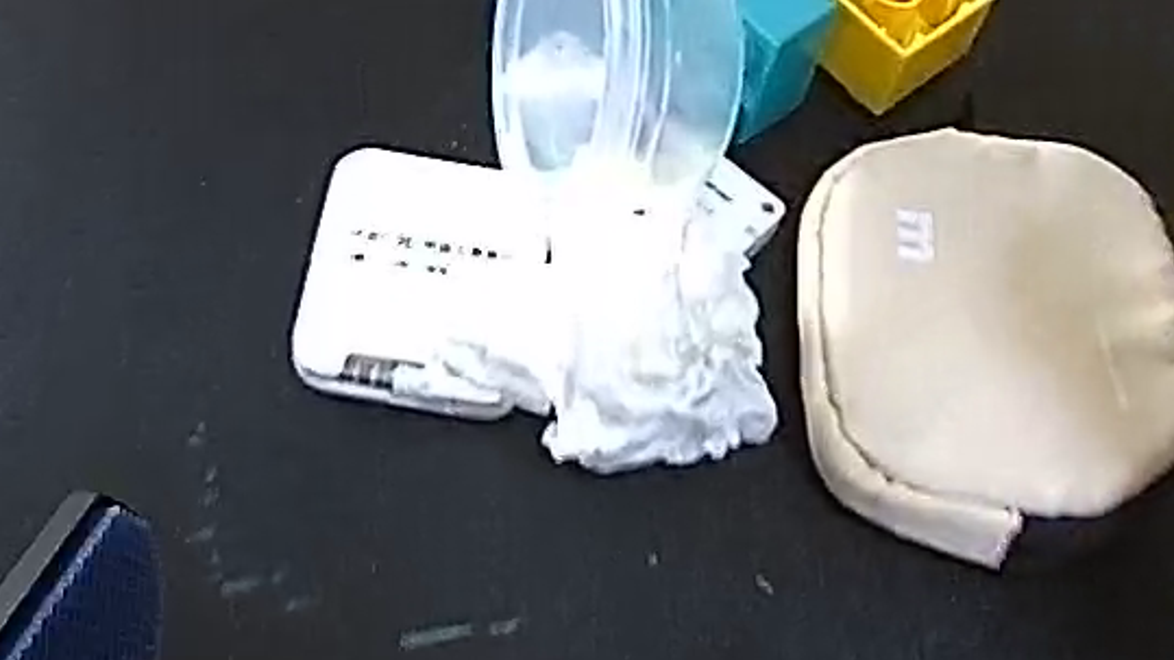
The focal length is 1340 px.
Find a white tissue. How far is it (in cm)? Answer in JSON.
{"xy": [632, 336], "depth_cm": 19.3}
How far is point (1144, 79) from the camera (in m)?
0.31
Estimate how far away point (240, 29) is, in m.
0.26
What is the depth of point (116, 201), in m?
0.23
